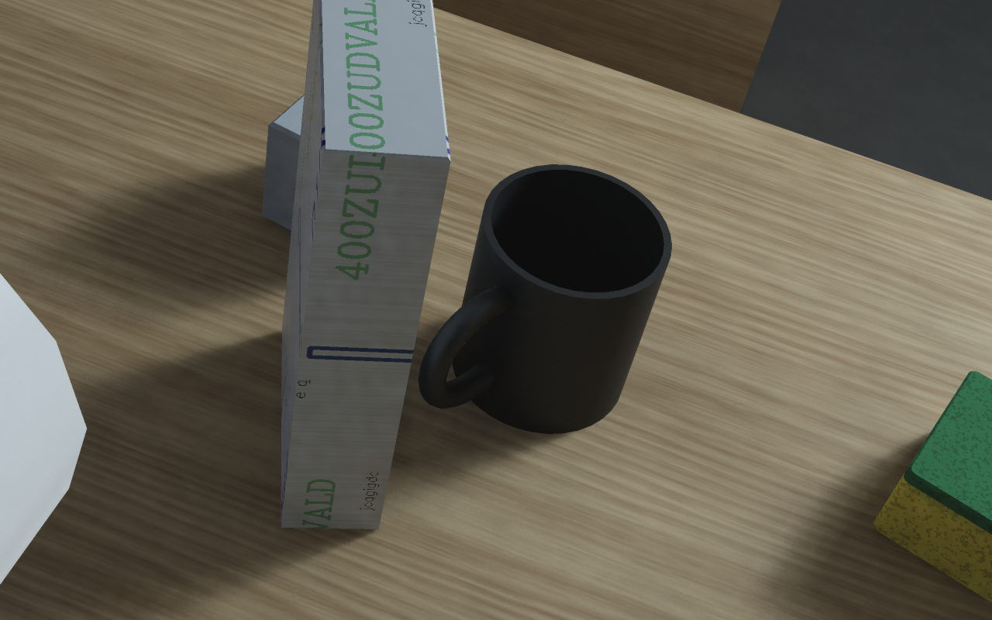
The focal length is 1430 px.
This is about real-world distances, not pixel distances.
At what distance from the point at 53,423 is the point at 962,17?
1997 millimetres

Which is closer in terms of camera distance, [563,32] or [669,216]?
[669,216]

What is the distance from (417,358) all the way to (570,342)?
7.9 cm

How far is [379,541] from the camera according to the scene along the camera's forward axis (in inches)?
19.80

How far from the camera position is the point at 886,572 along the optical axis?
532 mm

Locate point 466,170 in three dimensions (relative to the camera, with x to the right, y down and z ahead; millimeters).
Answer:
(-14, -63, 647)

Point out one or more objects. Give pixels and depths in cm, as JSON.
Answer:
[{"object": "box", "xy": [358, 253], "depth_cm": 40.4}]

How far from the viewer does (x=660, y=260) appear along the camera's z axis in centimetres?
52.0

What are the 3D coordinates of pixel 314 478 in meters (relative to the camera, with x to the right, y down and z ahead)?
(-0.061, 0.057, 0.480)

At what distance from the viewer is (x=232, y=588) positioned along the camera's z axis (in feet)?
1.57

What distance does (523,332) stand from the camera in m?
0.51

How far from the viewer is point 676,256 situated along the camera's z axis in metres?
0.63

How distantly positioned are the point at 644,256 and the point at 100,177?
0.23 m

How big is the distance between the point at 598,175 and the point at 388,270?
0.505ft

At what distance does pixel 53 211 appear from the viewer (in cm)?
58.5

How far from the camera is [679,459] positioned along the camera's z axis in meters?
0.55

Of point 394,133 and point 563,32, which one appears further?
point 563,32

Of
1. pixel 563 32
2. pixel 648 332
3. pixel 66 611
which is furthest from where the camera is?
pixel 563 32
